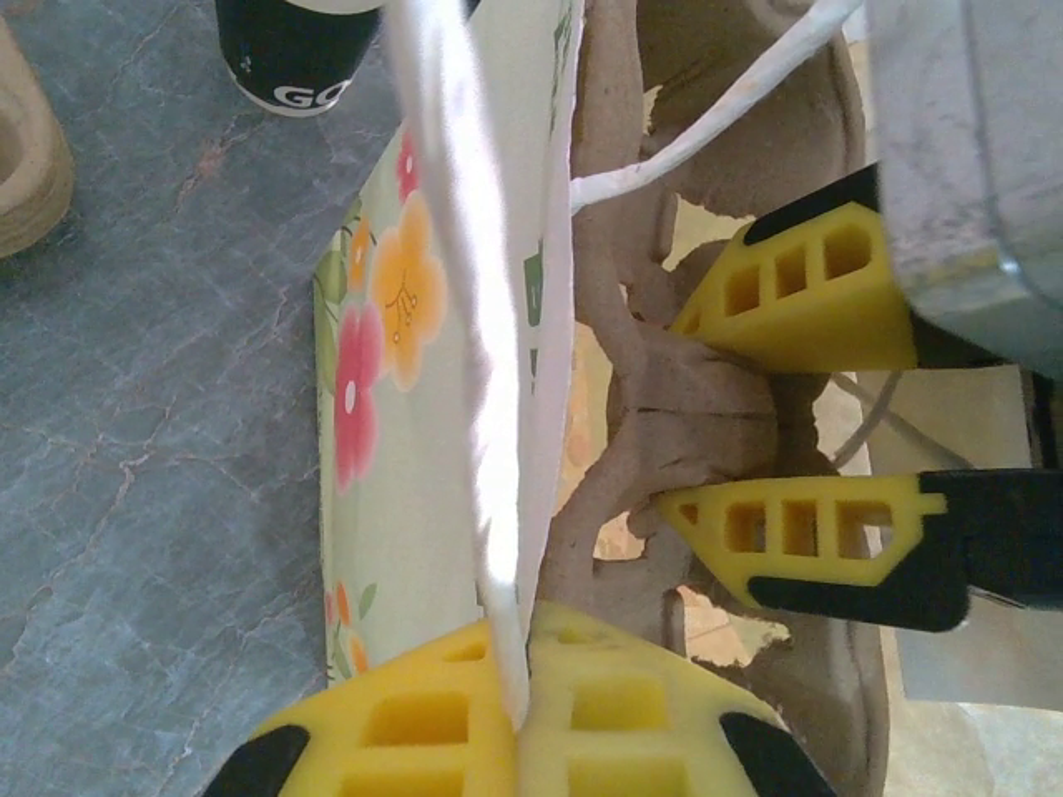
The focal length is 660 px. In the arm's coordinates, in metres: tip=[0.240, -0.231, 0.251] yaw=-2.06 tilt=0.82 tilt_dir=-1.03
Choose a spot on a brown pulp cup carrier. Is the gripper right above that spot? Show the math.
Brown pulp cup carrier: at (35, 153)
Where the gripper would land: (290, 580)
Error right in the picture: about -0.104 m
Error up in the picture: about 0.150 m
Picture right, in the arm's axes = (cos(yaw), sin(yaw)) = (cos(-2.06), sin(-2.06)) = (-0.470, -0.883)
Picture up, in the arm's axes = (-sin(yaw), cos(yaw)) = (0.883, -0.470)
Move = error right * picture right + error up * picture up = -0.104 * (-0.470, -0.883) + 0.150 * (0.883, -0.470) = (0.181, 0.021) m
Target = tip + move = (0.240, -0.231) + (0.181, 0.021) = (0.421, -0.210) m
Length of the move = sqrt(0.181^2 + 0.021^2) = 0.182 m
Lined up (within 0.02 m)? 0.182 >= 0.02, so no
